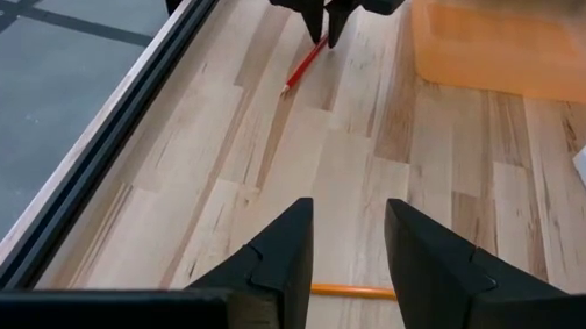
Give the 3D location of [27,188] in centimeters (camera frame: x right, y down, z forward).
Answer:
(-86.9, 7.9, 129.6)

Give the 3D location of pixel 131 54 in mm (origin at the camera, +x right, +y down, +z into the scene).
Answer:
(-691, -477, 1656)

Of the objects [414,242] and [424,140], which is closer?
[414,242]

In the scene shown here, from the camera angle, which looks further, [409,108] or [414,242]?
[409,108]

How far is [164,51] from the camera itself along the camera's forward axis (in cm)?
43.1

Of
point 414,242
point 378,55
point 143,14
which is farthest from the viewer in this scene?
point 143,14

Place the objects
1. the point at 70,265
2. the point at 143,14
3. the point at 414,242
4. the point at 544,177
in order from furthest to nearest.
1. the point at 143,14
2. the point at 544,177
3. the point at 70,265
4. the point at 414,242

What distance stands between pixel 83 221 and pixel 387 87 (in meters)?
0.336

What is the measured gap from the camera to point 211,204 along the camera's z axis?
344 millimetres

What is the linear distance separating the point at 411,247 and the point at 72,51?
1906 millimetres

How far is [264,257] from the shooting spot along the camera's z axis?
7.2 centimetres

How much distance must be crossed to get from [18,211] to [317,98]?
1241mm

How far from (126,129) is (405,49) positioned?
34.2cm

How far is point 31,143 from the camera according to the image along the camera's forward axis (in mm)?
1392

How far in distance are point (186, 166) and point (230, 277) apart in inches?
12.30

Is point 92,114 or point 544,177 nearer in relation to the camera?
point 544,177

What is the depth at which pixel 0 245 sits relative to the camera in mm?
310

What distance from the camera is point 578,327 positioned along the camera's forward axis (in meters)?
0.038

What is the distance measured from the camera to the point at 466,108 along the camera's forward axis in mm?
424

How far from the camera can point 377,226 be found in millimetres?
340

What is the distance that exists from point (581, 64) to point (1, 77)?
1.891 metres

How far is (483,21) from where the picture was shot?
1.697ft

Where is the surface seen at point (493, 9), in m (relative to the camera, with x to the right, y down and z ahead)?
(0.295, -0.227, 0.523)
